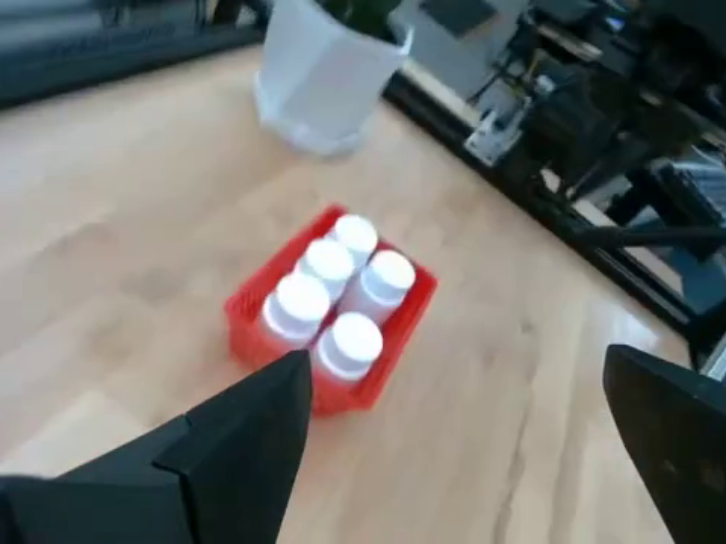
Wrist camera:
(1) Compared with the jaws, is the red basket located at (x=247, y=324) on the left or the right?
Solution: Left, judging by the image.
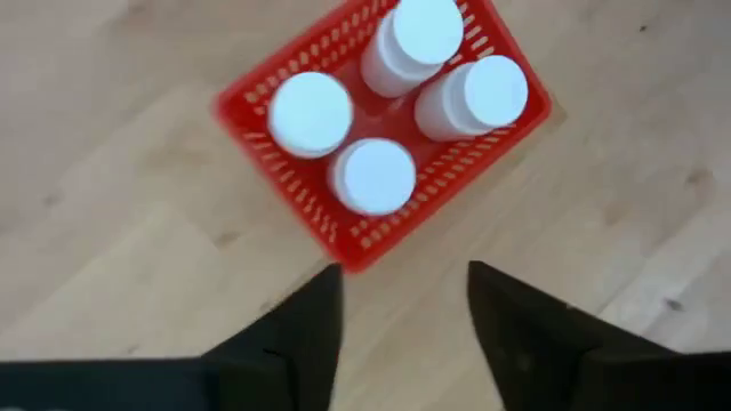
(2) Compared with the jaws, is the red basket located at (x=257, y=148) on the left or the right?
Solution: Left, judging by the image.
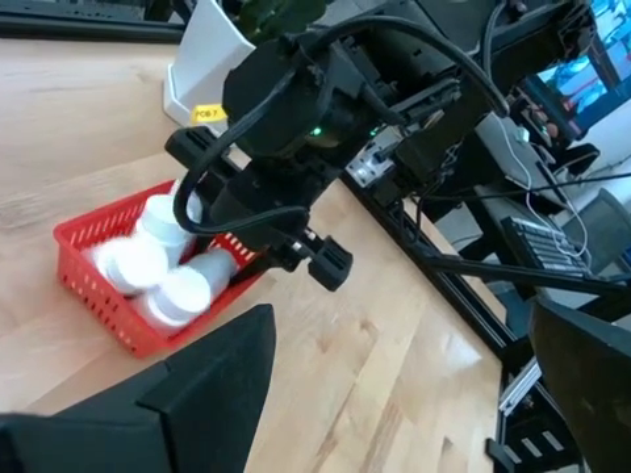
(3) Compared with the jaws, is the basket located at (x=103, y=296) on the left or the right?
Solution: Left, judging by the image.
